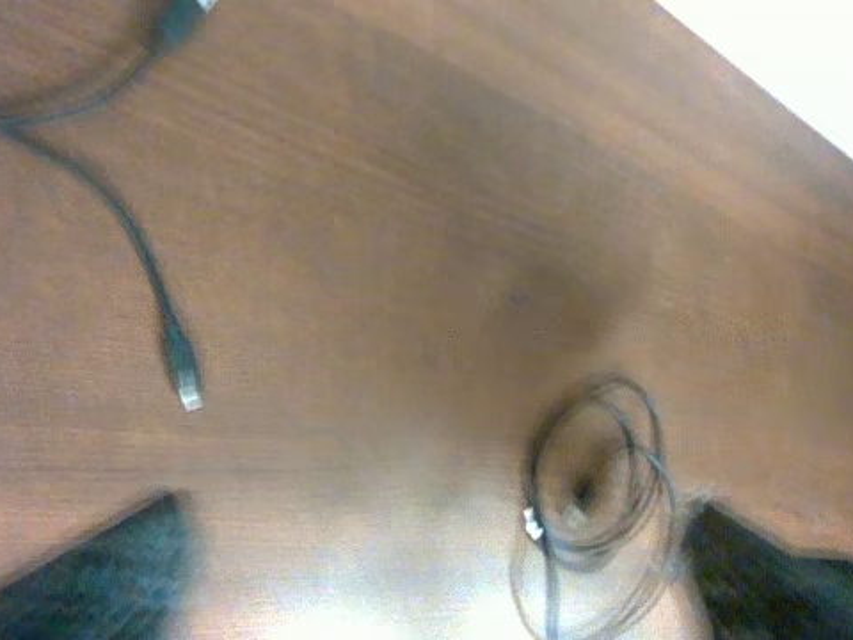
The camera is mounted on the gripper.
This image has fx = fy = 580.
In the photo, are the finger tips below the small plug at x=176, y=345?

Yes.

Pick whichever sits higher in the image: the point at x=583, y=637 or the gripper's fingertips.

In the image, the gripper's fingertips appear higher than the point at x=583, y=637.

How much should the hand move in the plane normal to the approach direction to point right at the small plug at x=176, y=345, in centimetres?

You'd move 13.0 centimeters left and 5.9 centimeters down.

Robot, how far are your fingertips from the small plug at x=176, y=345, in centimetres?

Estimated at 22.2 centimeters.

